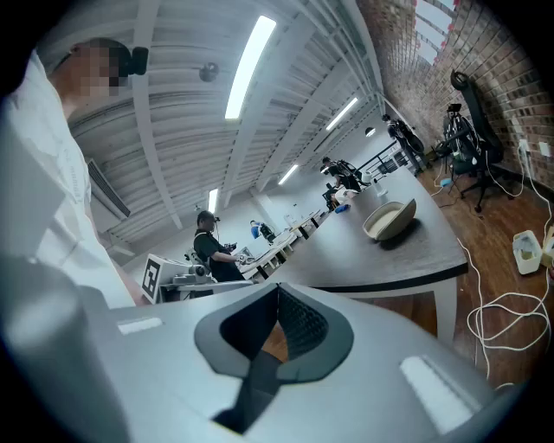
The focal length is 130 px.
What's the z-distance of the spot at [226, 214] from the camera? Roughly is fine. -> Approx. 15 ft.
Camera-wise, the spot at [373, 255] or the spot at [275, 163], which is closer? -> The spot at [373, 255].
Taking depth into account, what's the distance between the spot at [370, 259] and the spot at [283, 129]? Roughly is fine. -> Approx. 13 ft.
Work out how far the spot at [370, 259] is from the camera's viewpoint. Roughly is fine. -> Approx. 1 ft.
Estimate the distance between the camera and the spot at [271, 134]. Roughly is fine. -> Approx. 10 ft.
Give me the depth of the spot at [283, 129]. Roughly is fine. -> Approx. 10 ft.
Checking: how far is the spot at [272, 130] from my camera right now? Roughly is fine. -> Approx. 10 ft.
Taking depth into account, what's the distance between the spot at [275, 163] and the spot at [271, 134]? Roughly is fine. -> Approx. 4 ft.
